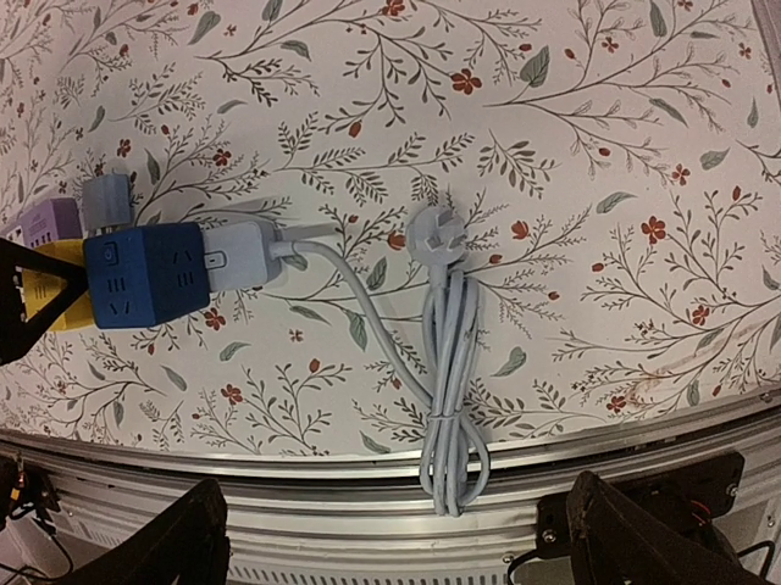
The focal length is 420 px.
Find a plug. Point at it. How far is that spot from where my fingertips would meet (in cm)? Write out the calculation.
Where the fingertips would meet: pixel (397, 504), depth ≈ 9.3 cm
Plug: pixel (437, 228), depth ≈ 24.8 cm
Ahead = object depth − fingertip depth = 24.8 − 9.3 = 15.5 cm
Right of the fingertips ≈ 2.6 cm
Down from the fingertips ≈ -9.0 cm
Distance = √(ahead² + right² + down²) = √(15.5² + 2.6² + (-9.0)²) = 18.1 cm
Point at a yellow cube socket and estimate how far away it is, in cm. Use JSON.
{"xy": [42, 287], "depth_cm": 20.9}
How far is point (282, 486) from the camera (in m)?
0.330
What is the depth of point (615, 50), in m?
0.227
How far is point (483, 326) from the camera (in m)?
0.276
